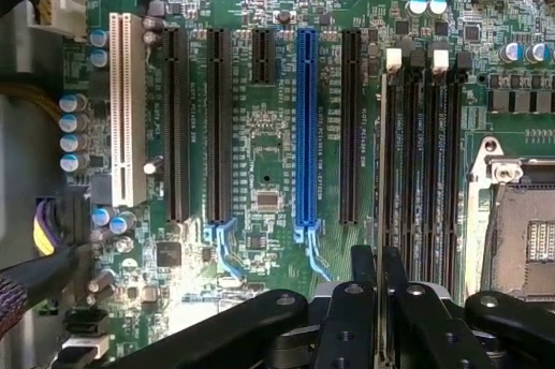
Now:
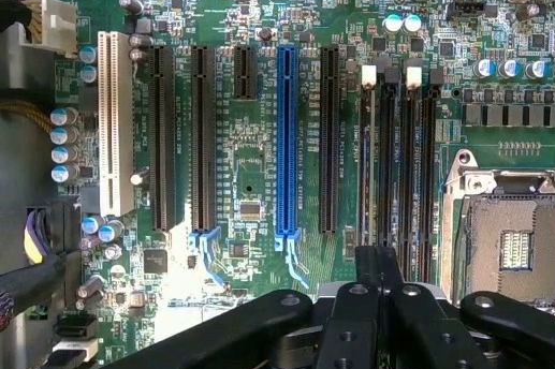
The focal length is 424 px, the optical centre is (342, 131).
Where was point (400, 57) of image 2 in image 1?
[424, 41]
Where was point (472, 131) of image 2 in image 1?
[499, 118]
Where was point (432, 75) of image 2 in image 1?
[459, 59]
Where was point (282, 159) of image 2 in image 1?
[303, 147]
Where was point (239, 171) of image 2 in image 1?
[257, 160]
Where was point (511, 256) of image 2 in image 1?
[538, 248]
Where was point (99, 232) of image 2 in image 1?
[110, 224]
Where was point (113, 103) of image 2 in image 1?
[125, 88]
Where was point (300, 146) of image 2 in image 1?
[319, 134]
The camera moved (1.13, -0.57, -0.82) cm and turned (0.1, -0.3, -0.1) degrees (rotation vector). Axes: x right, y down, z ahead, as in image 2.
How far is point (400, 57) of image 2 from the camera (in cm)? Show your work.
Match in image 1: (424, 41)
Lens distortion: small
Corrected for the turn = (424, 41) rotated by (-0.1, 0.3, 0.1) degrees = (426, 42)
Parallax in x = 426 - 400 = 26 px
Pixels from centre = 426 - 342 = 84 px
Depth = (focal length * move right - pixels from centre * move ahead) / parallax = (424 * 1.13 - 84 * (-0.82)) / 26 = (479.12 - (-68.88)) / 26 = 548 / 26 = 21.1 cm
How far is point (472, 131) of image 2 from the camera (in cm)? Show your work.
Match in image 1: (499, 118)
Lens distortion: small
Corrected for the turn = (499, 118) rotated by (-0.1, 0.3, 0.1) degrees = (502, 119)
Parallax in x = 502 - 472 = 30 px
Pixels from centre = 502 - 342 = 160 px
Depth = (focal length * move right - pixels from centre * move ahead) / parallax = (424 * 1.13 - 160 * (-0.82)) / 30 = (479.12 - (-131.2)) / 30 = 610.32 / 30 = 20.3 cm
